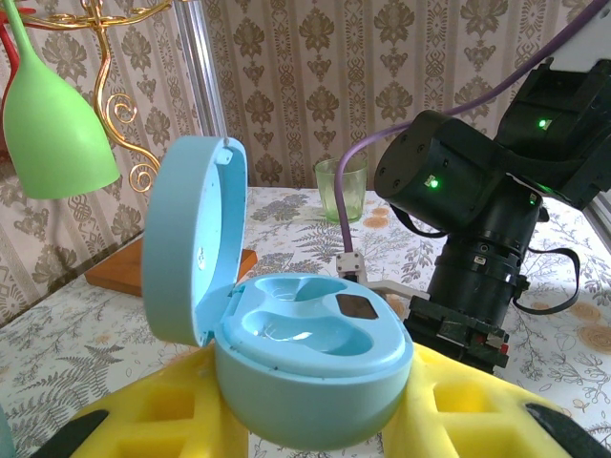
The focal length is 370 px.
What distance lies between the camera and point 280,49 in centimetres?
71.8

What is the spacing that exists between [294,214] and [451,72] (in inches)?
14.40

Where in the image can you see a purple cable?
[346, 229]

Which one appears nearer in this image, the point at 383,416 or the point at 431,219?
the point at 383,416

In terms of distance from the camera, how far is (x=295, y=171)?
0.828 meters

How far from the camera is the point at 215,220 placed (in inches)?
4.12

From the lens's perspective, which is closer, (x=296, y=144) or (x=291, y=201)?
(x=291, y=201)

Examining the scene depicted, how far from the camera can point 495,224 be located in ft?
0.852

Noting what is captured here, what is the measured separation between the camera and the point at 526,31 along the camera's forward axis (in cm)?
57.7

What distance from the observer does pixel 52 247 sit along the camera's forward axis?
0.525 m

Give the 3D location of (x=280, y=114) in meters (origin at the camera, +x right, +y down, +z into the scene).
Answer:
(-0.060, -0.241, 0.779)

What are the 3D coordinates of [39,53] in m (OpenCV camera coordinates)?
(-0.360, -0.235, 0.492)

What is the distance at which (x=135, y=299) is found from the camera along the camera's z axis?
18.94 inches

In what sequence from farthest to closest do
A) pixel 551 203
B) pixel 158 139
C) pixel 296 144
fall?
pixel 296 144 → pixel 158 139 → pixel 551 203

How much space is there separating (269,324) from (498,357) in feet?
0.673

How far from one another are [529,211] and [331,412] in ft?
0.839

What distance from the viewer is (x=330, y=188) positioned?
0.585 metres

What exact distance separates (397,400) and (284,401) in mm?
23
